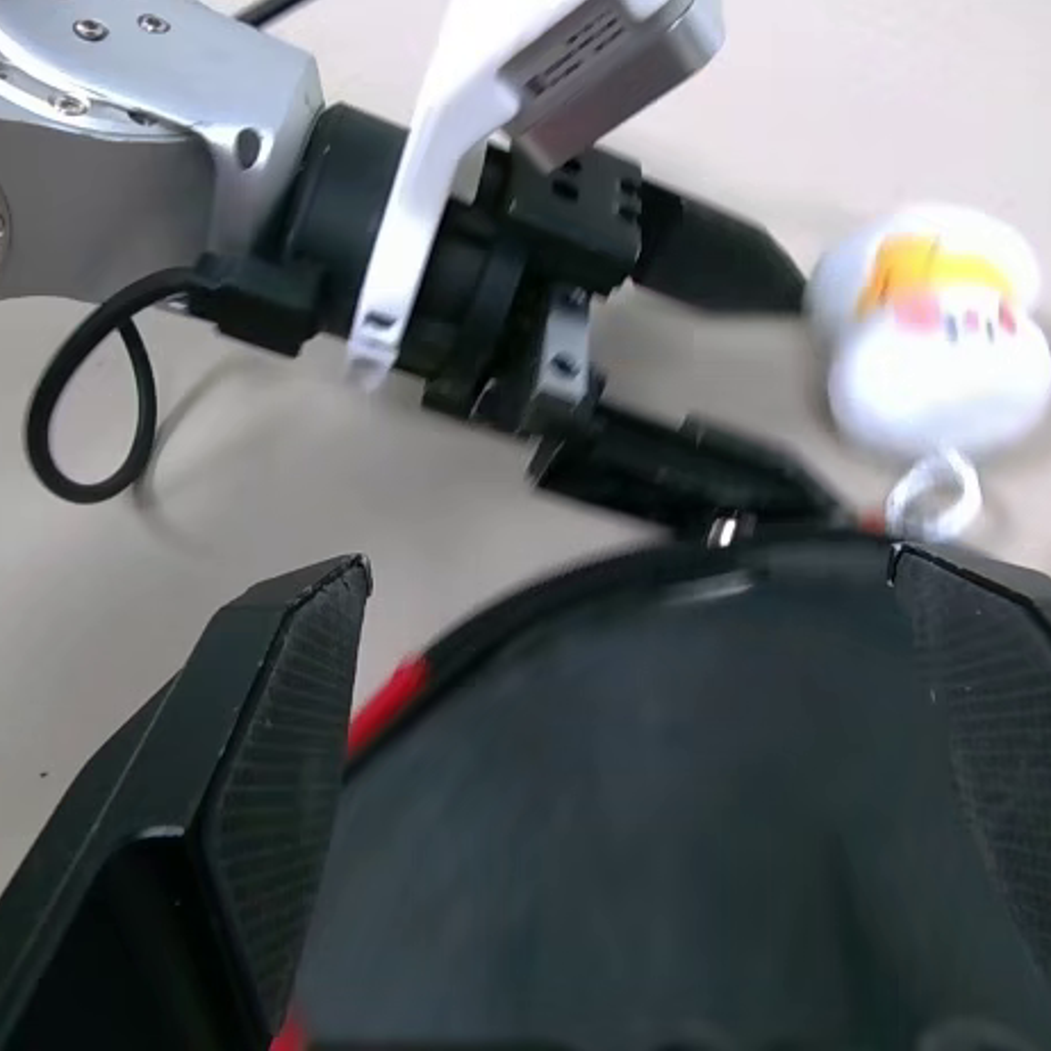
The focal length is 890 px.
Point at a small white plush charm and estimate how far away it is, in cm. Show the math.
Pixel: (940, 381)
Edges: (828, 396), (1048, 345)
Apparent span = √((1048 − 828)² + (396 − 345)²) = 226 px
True span ≈ 5.4 cm
Distance from the camera = focal length × true span / apparent span = 890 × 5.4 / 226 = 21.3 cm
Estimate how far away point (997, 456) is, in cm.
21.7
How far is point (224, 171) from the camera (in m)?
0.173
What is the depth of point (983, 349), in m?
0.211
